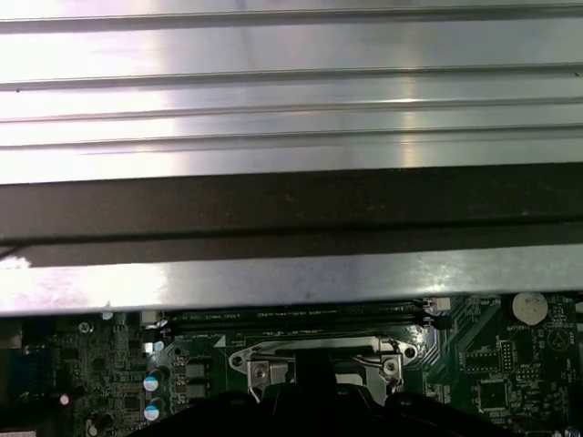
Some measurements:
How far from point <319, 309> is point <143, 212>?
[A] 5.3 centimetres [B] 15.9 centimetres [C] 9.2 centimetres [D] 3.0 centimetres
-> B
Under 12 centimetres from the camera, point <196, 376>?
[A] Yes [B] No
-> B
what depth is point <143, 212> at
[A] 4.9 centimetres [B] 8.4 centimetres
-> A
Estimate the distance between the camera and point <136, 128>.
[A] 56.8 centimetres [B] 35.8 centimetres [C] 22.5 centimetres
-> C
